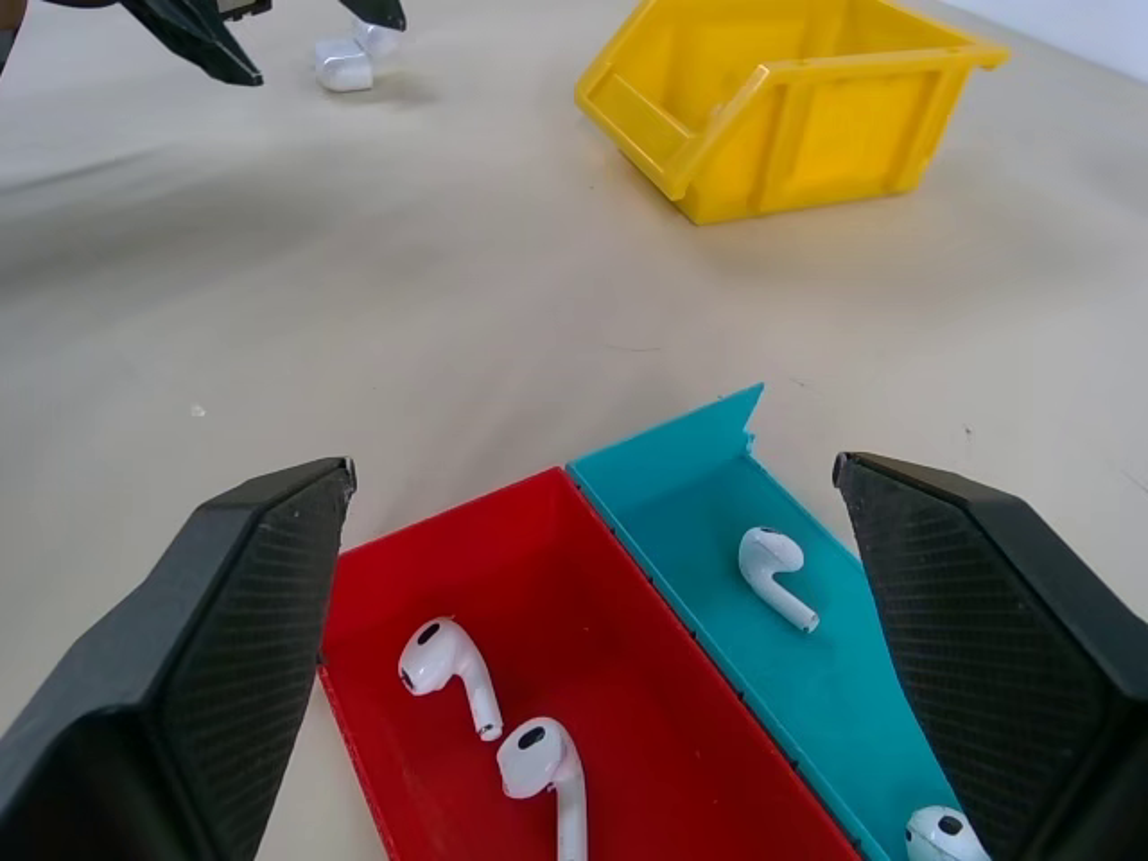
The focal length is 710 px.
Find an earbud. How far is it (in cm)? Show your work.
Location: (440, 653)
Edge pixels: (410, 642), (495, 698)
Apparent size = √((495 - 410)² + (698 - 642)²) = 102 px
Physical size ≈ 2.7 cm
Depth = focal length · physical size / apparent size = 710 · 2.7 / 102 = 18.8 cm
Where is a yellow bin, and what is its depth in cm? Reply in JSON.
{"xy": [750, 106], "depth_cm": 31.9}
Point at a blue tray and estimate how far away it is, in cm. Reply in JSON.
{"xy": [678, 488], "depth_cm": 24.2}
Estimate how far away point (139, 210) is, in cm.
36.2
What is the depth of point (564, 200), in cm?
39.3
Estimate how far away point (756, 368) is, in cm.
29.8
